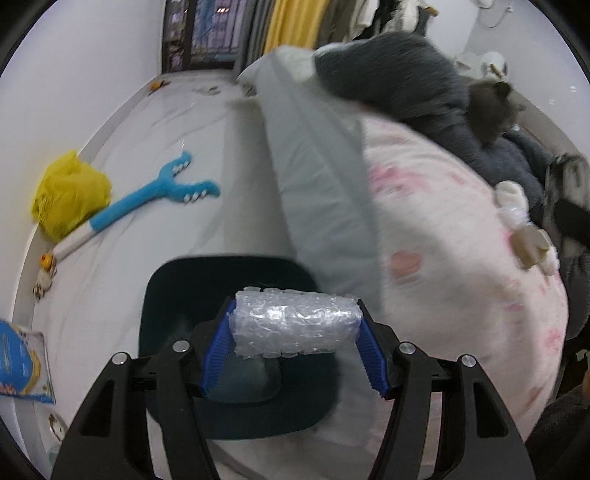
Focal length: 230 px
**Find the bubble-wrap roll and give the pixel.**
(295, 325)

**How far from the camera would you say the white sheet near (184, 240) is? Answer in a sentence.**
The range from the camera to the white sheet near (184, 240) is 594 mm.

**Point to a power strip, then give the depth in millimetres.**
I can't answer that: there isn't a power strip in the photo.

**Does this frame include the dark bin? Return a boolean.**
true

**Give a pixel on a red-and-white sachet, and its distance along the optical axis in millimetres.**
I can't spot any red-and-white sachet.

**Estimate depth: the blue toy. Answer in a sentence.**
In camera coordinates, the blue toy has a depth of 642 mm.

